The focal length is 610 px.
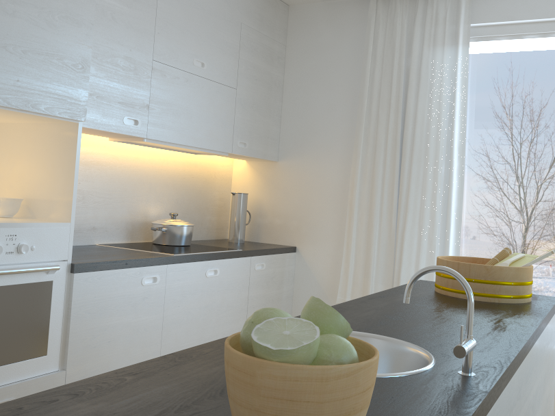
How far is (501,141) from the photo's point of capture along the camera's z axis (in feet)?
12.2

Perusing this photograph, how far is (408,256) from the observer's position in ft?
12.4

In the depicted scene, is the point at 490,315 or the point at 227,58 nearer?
the point at 490,315

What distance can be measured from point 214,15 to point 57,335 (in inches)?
81.3

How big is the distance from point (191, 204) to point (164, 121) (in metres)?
0.99

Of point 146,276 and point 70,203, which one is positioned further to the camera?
point 146,276

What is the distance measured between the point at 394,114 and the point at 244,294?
59.1 inches

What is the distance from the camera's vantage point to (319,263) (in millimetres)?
4226

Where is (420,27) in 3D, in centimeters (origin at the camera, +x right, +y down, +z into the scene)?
(92, -117, 384)

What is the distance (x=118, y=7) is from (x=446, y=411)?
8.41 feet

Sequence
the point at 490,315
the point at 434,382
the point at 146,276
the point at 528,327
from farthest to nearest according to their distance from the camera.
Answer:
the point at 146,276, the point at 490,315, the point at 528,327, the point at 434,382

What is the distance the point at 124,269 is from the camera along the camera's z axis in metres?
2.84

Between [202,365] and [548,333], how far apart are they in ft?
4.85

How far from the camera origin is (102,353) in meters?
2.76

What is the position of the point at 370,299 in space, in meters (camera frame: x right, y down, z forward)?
(0.33, 0.32, 2.15)

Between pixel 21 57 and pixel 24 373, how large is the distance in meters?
1.23

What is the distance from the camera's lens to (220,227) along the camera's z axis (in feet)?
14.8

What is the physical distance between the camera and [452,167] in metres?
3.71

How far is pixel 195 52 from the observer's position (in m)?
3.49

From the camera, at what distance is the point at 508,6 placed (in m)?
3.63

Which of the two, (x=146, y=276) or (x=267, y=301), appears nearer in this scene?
(x=146, y=276)

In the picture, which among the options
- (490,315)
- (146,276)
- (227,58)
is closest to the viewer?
(490,315)

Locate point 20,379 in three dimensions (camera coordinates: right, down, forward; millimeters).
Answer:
(-1000, 666, 2417)
